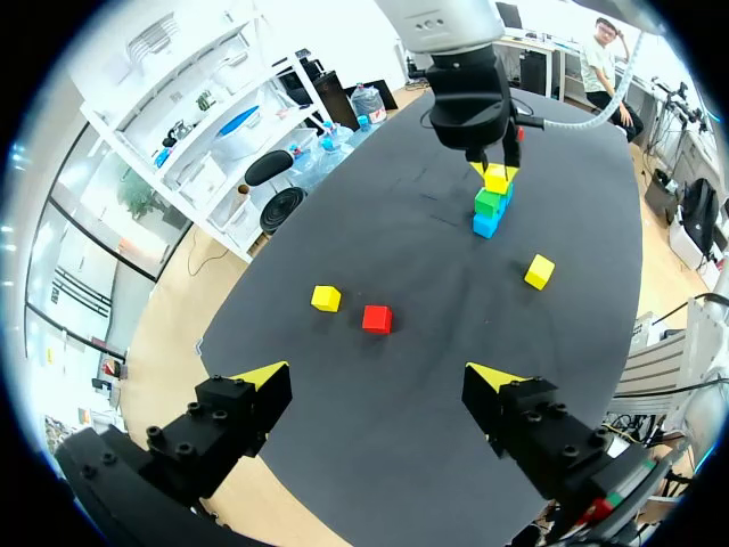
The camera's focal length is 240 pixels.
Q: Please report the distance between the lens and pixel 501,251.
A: 12.6 inches
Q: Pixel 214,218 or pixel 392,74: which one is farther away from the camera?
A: pixel 392,74
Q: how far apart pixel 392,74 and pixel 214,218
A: 94.4 inches
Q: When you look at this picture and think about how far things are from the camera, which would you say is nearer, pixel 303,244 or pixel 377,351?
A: pixel 377,351
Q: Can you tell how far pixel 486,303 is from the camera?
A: 11.6 inches
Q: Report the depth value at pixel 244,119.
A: 41.9 inches
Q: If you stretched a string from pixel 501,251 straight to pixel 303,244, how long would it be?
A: 13.8 inches
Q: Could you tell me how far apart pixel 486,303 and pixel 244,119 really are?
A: 62.6 inches
